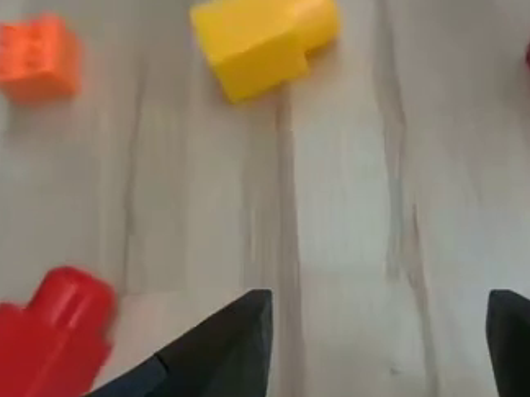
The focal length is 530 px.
Q1. In image space from the wrist cam, does the gripper go up or down toward the orange brick seen at column 33, row 56? Tell me briefly.
A1. Shift up, then it points at the orange brick seen at column 33, row 56.

Q2. Could you work out the full three-part move from my fingertips to the yellow brick seen at column 262, row 35 in millimeters? Tell me briefly.
A2. 37 mm to the left, 50 mm up and 126 mm forward, relative to the hand.

Q3. In this wrist-cam shot, is the orange brick seen at column 33, row 56 on the left or the right side of the fingers? Tell me briefly.
A3. From what I can see, left.

Q4. if the hand moves 90 mm straight ahead, does it still fall short of the orange brick seen at column 33, row 56
A4. yep

